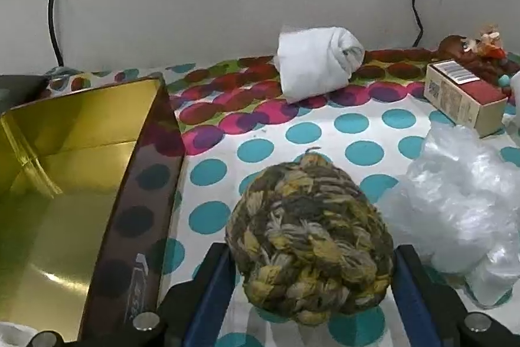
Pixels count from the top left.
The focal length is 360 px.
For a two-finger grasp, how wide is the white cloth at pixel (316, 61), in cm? 6.6 cm
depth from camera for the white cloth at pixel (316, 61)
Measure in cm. Close to 25.0 cm.
